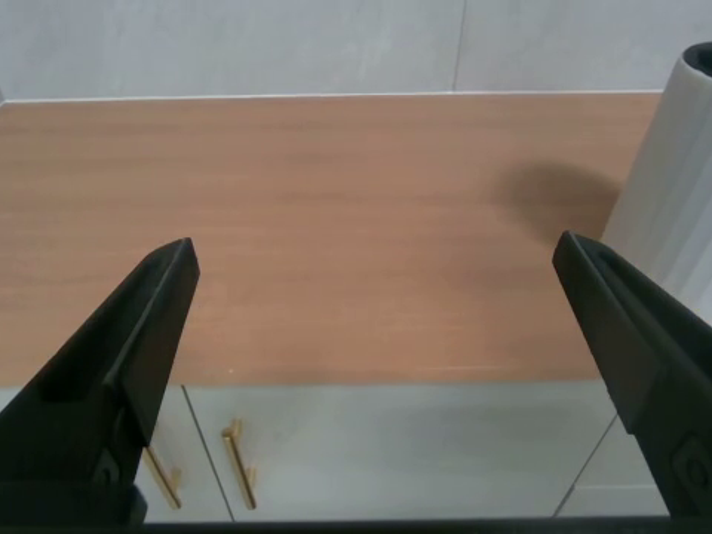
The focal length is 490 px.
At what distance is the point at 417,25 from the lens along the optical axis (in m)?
0.753

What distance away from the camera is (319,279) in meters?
0.444

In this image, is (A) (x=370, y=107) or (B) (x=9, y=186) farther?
(A) (x=370, y=107)

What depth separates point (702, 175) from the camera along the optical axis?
0.330 meters

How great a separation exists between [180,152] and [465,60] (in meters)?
0.481

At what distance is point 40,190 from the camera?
564 mm

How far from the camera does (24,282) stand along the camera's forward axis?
0.434 metres

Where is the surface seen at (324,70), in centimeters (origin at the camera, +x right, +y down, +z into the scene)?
(-5.4, -32.5, 79.0)

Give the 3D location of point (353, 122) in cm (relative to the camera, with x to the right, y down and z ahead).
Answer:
(-0.5, -22.1, 73.0)

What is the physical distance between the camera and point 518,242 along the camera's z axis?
1.618 feet

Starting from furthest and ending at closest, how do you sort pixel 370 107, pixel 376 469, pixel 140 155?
pixel 370 107 > pixel 140 155 > pixel 376 469

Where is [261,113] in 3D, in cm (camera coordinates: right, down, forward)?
(-15.0, -24.3, 75.3)

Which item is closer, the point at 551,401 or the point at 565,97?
the point at 551,401

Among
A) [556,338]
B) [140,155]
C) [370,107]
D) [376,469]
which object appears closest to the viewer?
[556,338]

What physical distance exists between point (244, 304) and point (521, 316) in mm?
239

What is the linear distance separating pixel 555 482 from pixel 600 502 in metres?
0.095

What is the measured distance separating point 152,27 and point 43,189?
1.082 feet

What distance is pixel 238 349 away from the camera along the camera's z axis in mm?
377

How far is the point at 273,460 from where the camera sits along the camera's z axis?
457 millimetres

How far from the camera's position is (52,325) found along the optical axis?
0.392 m

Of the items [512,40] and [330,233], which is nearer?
[330,233]

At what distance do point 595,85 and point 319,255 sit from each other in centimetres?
64.6
